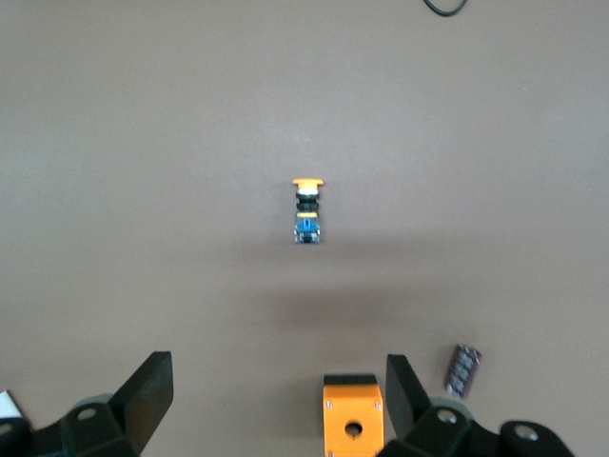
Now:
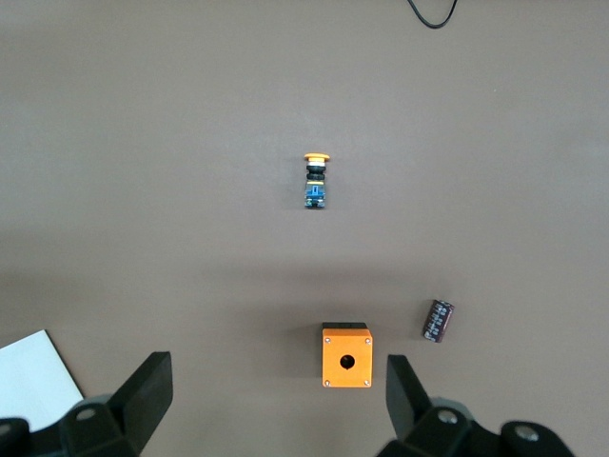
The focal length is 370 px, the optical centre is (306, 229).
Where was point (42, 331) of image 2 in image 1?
[4, 393]
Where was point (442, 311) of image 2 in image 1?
[467, 361]
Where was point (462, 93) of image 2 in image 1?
[484, 95]
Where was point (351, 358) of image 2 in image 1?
[358, 425]
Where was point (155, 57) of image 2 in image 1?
[112, 71]
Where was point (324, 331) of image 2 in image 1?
[326, 391]
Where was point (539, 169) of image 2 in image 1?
[583, 184]
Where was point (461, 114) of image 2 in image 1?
[484, 121]
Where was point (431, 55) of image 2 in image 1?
[443, 50]
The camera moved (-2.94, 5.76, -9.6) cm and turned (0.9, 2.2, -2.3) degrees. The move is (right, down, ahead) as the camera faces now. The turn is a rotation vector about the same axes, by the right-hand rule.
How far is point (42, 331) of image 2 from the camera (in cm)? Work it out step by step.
In image 1: (4, 393)
Lens distortion: small
Without the rotation = (4, 393) rotated by (-0.9, -2.2, 2.3) degrees = (-30, 393)
Parallax in x = -30 - 42 = -72 px
Pixels from centre = -30 - 306 = -336 px
Depth = (focal length × move right - pixels from centre × move ahead) / parallax = (370 × (-2.94) - (-336) × (-9.6)) / (-72) = (-1087.8 - 3225.6) / (-72) = -4313.4 / (-72) = 59.9 cm
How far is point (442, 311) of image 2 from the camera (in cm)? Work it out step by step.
In image 1: (467, 361)
Lens distortion: small
Without the rotation = (467, 361) rotated by (-0.9, -2.2, 2.3) degrees = (446, 372)
Parallax in y = 372 - 311 = 61 px
Pixels from centre = 372 - 229 = 143 px
Depth = (focal length × move down - pixels from centre × move ahead) / parallax = (370 × 5.76 - 143 × (-9.6)) / 61 = (2131.2 - (-1372.8)) / 61 = 3504 / 61 = 57.4 cm
